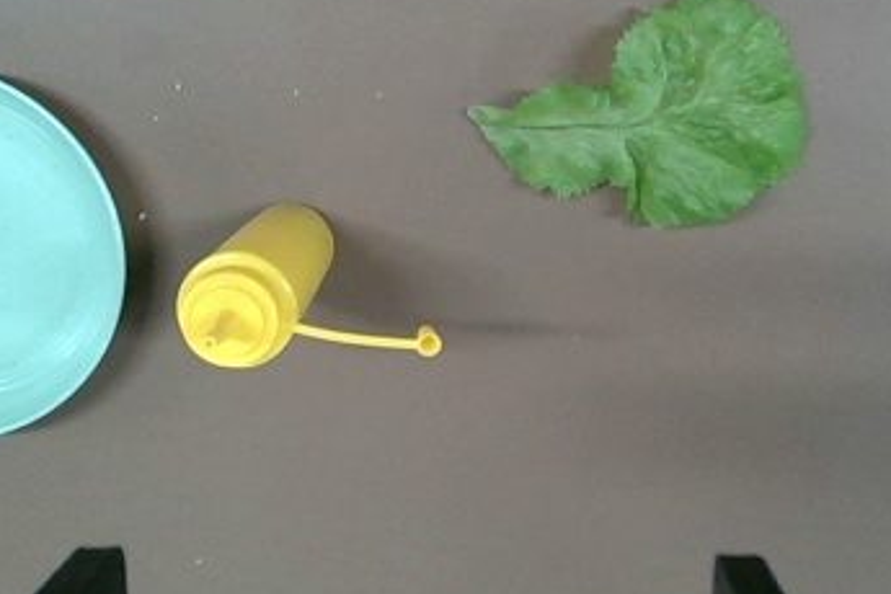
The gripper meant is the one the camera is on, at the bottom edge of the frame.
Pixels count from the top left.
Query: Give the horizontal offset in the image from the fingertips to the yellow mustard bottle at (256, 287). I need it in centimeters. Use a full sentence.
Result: Measured left/right from the fingertips, the yellow mustard bottle at (256, 287) sits 7.8 cm left.
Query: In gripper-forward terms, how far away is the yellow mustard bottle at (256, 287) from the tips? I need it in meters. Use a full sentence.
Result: The yellow mustard bottle at (256, 287) lies ahead of the gripper tips, along the gripper axis, by 0.225 m.
